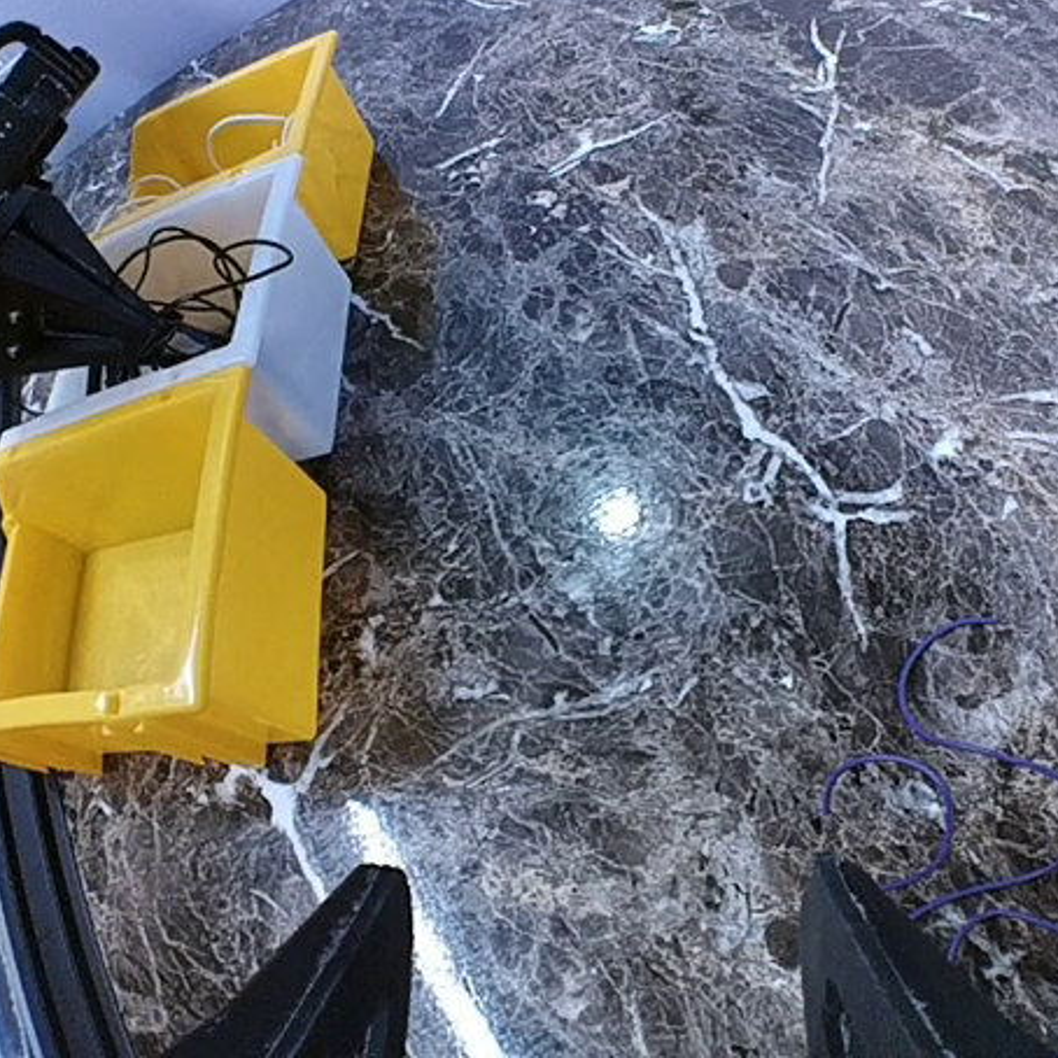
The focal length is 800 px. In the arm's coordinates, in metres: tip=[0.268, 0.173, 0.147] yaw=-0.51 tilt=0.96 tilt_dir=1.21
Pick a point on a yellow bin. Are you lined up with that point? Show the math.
Yellow bin: at (136, 569)
Going straight down, the gripper lands at: (703, 902)
Offset right in the image ~ -0.244 m
Offset up in the image ~ 0.126 m
Image right, in the arm's axes = (cos(yaw), sin(yaw)) = (cos(-0.51), sin(-0.51)) = (0.873, -0.488)
Image up, in the arm's axes = (-sin(yaw), cos(yaw)) = (0.488, 0.873)
Move = offset right * image right + offset up * image up = -0.244 * (0.873, -0.488) + 0.126 * (0.488, 0.873) = (-0.152, 0.229) m
Target = tip + move = (0.268, 0.173) + (-0.152, 0.229) = (0.116, 0.402) m
Distance to move = sqrt((-0.152)**2 + 0.229**2) = 0.275 m
Lined up (within 0.02 m)? 0.275 >= 0.02, so no
